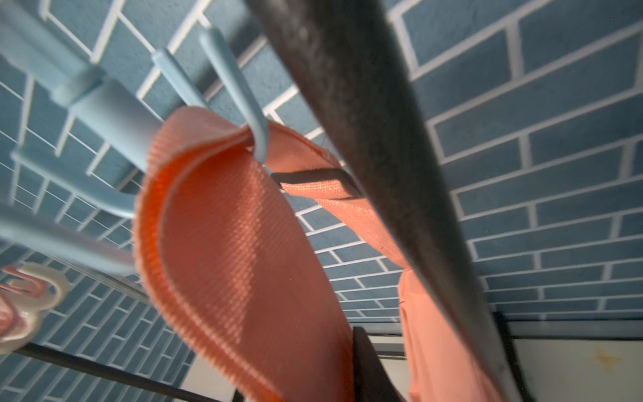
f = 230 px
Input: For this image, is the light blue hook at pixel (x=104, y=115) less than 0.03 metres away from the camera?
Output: no
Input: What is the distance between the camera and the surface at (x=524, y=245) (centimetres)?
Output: 26.9
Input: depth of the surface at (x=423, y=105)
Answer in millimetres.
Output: 187
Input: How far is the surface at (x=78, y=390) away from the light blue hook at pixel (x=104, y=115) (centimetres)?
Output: 96.7
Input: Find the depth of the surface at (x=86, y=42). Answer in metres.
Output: 0.217
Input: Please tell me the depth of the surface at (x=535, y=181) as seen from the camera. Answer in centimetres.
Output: 21.2
